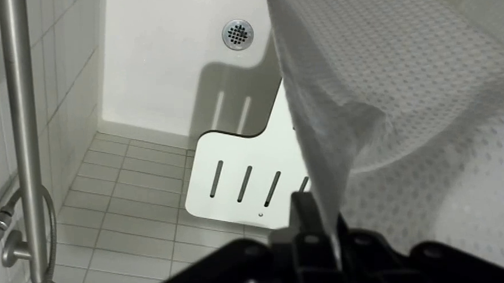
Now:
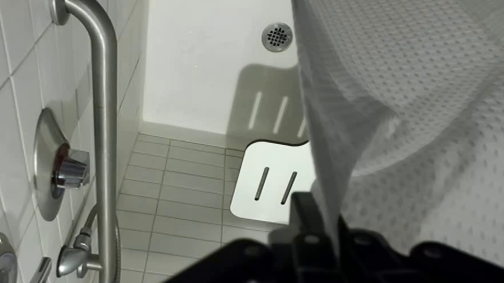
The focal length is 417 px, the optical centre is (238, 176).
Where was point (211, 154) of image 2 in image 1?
[172, 155]
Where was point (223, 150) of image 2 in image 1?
[184, 151]
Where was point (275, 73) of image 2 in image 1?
[236, 72]
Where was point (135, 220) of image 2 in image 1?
[83, 217]
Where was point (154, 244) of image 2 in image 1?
[101, 241]
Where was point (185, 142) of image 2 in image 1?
[146, 143]
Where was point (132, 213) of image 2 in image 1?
[81, 210]
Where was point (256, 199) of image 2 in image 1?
[211, 196]
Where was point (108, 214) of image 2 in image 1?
[32, 192]
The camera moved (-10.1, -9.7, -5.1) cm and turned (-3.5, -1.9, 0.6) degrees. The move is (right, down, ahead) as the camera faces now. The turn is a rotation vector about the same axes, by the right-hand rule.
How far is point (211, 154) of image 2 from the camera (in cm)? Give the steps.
In image 1: (172, 155)
Lens distortion: small
With the camera's turn undone = (172, 155) rotated by (3.5, 1.9, -0.6) degrees = (185, 130)
Disparity in x = 185 - 211 = -26 px
Pixels from centre = 185 - 238 = -53 px
Depth = (focal length * move right - pixels from centre * move ahead) / disparity = (417 * (-10.1) - (-53) * (-5.1)) / (-26) = (-4211.7 - 270.3) / (-26) = -4482 / (-26) = 172.4 cm
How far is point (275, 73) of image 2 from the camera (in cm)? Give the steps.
In image 1: (236, 72)
Lens distortion: small
With the camera's turn undone = (236, 72) rotated by (3.5, 1.9, -0.6) degrees = (249, 44)
Disparity in y = 44 - 73 = -29 px
Pixels from centre = 44 - 176 = -132 px
Depth = (focal length * move down - pixels from centre * move ahead) / disparity = (417 * (-9.7) - (-132) * (-5.1)) / (-29) = (-4044.9 - 673.2) / (-29) = -4718.1 / (-29) = 162.7 cm
